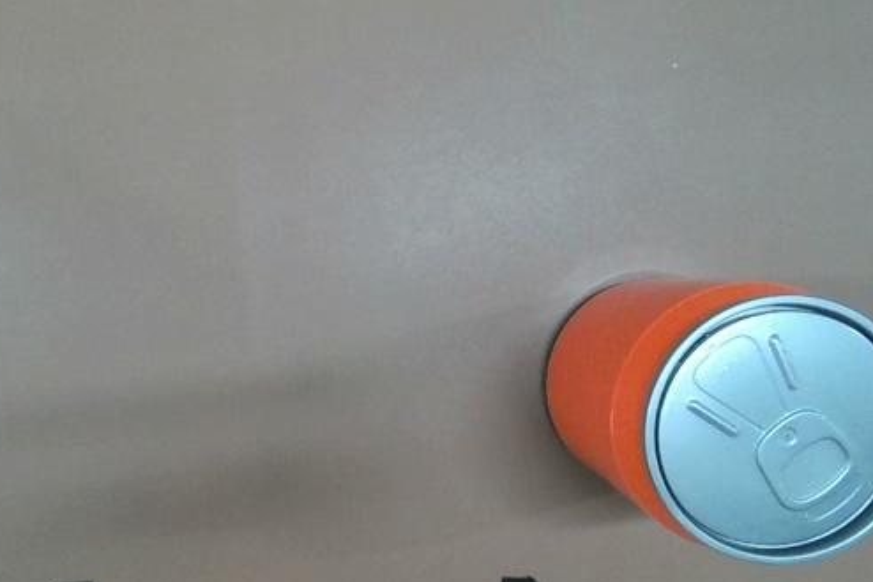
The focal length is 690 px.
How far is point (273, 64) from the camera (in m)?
0.601
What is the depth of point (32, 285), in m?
0.629
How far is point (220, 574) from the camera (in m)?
0.651
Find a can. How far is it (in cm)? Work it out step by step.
Location: (736, 404)
Endpoints: (723, 551), (729, 282)
Size in the image = √((729 - 723)² + (551 - 282)²) = 269 px
Physical size ≈ 16.8 cm
Distance from the camera = focal length × physical size / size in the image = 690 × 16.8 / 269 = 43.1 cm
